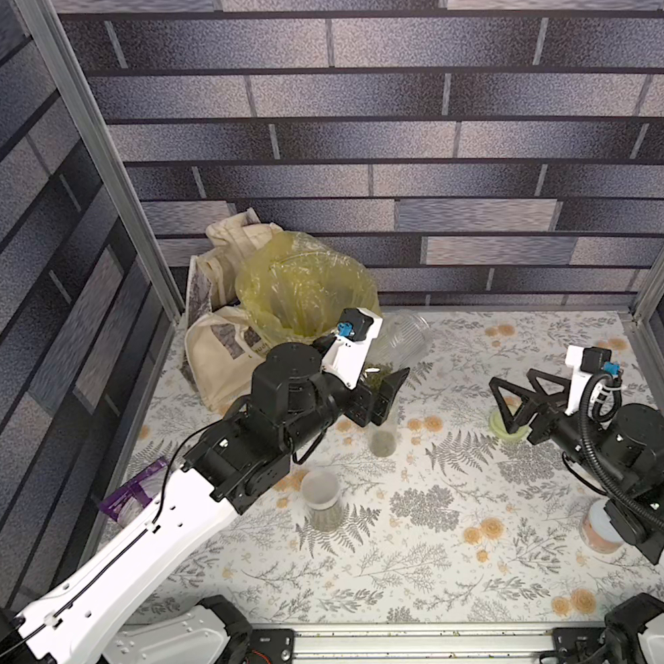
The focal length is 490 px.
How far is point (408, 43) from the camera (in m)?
0.821
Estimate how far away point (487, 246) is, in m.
1.143
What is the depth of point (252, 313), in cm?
84.0
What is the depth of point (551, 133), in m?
0.941
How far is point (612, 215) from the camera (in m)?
1.076
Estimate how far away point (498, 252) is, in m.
1.155
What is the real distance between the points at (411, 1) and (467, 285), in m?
0.620
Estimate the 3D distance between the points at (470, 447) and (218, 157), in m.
0.770
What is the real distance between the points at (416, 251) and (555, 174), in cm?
34.0
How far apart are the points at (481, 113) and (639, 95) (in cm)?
28.3
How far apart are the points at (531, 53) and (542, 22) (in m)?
0.048
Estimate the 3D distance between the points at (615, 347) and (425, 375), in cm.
46.8
